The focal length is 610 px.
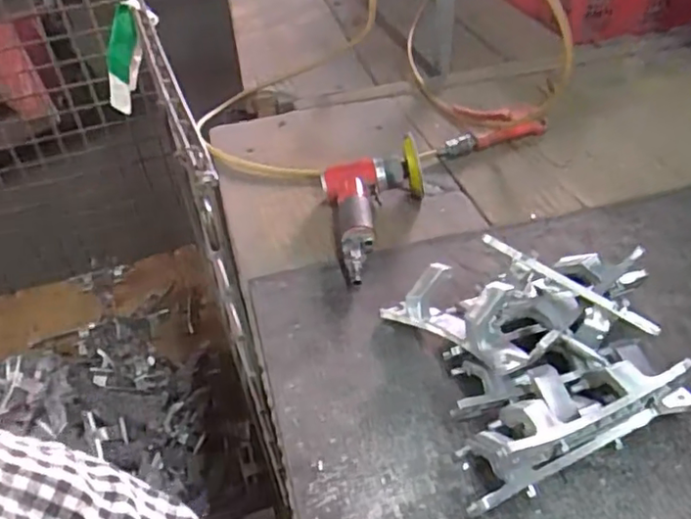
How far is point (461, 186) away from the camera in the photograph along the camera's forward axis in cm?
72.2

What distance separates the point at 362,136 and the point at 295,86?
0.716 feet

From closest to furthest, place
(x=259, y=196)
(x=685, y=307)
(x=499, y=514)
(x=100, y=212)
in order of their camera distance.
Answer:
(x=499, y=514) < (x=685, y=307) < (x=259, y=196) < (x=100, y=212)

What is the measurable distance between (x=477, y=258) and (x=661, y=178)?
24.9 cm

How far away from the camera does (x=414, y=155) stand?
69.1cm

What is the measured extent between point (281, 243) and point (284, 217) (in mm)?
45

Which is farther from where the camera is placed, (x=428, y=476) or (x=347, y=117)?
(x=347, y=117)

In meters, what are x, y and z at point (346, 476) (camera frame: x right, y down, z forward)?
(0.001, 0.157, 0.442)

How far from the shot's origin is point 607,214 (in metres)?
0.647

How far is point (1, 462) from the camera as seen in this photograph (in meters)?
0.268

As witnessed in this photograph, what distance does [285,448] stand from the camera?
0.465m

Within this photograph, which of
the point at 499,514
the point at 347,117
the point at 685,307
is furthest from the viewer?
the point at 347,117

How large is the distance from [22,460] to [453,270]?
1.362 ft

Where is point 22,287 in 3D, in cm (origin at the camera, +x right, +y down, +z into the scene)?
(-79.9, 6.9, 150.7)

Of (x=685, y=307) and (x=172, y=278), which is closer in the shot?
(x=685, y=307)

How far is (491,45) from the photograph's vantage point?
93.4 centimetres

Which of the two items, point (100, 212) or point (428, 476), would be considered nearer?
point (428, 476)

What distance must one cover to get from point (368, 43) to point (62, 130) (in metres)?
0.707

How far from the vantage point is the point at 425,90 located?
90.6 cm

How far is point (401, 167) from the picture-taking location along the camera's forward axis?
68.3 cm

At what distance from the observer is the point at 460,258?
2.000ft

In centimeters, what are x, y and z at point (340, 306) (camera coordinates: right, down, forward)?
(-0.5, 4.4, 56.1)

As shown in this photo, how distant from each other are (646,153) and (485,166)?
0.610 ft
